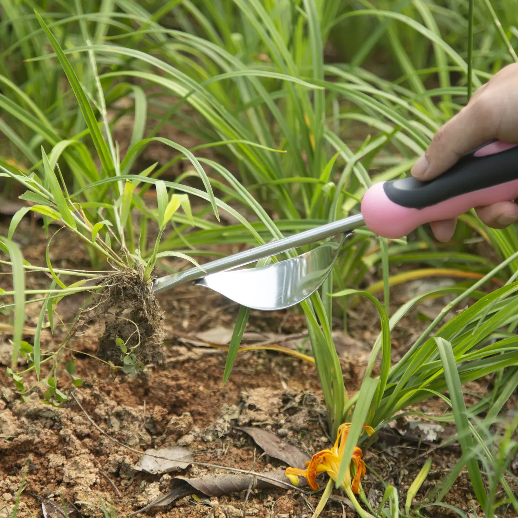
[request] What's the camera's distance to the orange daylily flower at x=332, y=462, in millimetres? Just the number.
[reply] 578
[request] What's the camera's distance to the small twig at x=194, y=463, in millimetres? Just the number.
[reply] 600
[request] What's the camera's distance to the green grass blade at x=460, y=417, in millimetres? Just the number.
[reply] 534
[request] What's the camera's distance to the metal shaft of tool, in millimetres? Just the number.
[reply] 588
